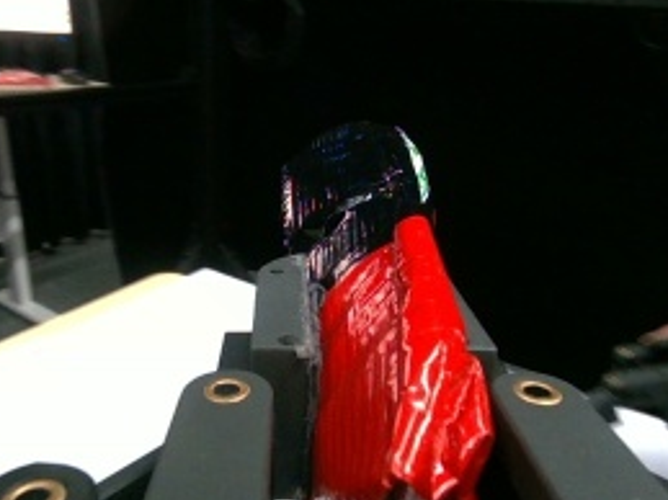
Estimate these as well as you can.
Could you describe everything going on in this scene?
A dark gripper is holding a shiny item with a crinkled red part and a dark, glossy rounded end. Behind it are a bright white tabletop with a tan edge and a mostly black backdrop. Another table with something red on it is partly visible at the upper left.
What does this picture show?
A robotic gripper holds a shiny red and black item in front of a dark background, with a white tabletop nearby.
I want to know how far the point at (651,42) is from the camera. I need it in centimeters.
Maybe 106.8cm.
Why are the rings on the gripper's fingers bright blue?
They aren't blue; they're brass-coloured.
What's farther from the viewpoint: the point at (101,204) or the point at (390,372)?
I think the point at (101,204).
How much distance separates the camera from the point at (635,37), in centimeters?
I'd estimate 107.5cm.
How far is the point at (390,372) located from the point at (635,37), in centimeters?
My estimate is 120.8cm.
